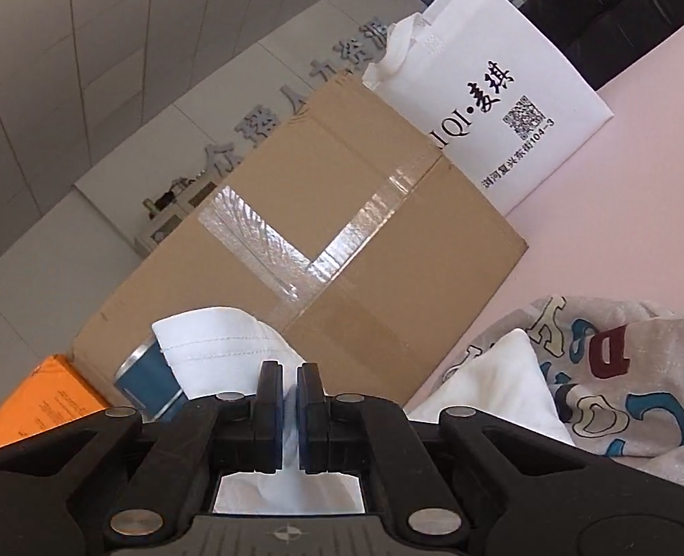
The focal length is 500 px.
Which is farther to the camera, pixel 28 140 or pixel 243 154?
pixel 243 154

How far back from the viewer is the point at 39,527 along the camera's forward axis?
0.166 ft

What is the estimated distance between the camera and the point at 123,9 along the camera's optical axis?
2.49m

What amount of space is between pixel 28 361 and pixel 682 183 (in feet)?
13.25

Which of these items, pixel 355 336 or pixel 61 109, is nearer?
pixel 355 336

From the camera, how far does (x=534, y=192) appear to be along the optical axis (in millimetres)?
625

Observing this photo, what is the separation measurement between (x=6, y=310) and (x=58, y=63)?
204.0cm

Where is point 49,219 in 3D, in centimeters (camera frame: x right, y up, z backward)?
(-235.3, 45.6, -360.8)

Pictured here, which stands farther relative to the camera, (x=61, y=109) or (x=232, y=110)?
(x=232, y=110)

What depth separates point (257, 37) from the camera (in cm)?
446.2

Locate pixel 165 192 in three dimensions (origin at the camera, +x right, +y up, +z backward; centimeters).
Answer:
(-136.0, 66.3, -372.5)

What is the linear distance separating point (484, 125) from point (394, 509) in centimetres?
58.8

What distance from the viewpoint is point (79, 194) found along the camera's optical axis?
3.75 m

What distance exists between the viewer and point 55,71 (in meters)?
2.40

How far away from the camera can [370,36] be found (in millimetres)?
5085

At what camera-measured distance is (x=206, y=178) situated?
12.866ft

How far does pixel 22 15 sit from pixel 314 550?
8.582 ft

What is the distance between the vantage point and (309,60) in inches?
187.04

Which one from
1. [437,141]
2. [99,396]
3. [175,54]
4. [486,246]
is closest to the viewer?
[99,396]

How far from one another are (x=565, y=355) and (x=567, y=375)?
0.055 feet

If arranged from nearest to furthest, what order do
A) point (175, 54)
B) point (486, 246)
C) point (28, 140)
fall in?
point (486, 246), point (28, 140), point (175, 54)

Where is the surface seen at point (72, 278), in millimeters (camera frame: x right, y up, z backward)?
(-2098, -20, -3577)

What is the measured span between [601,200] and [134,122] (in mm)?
4101
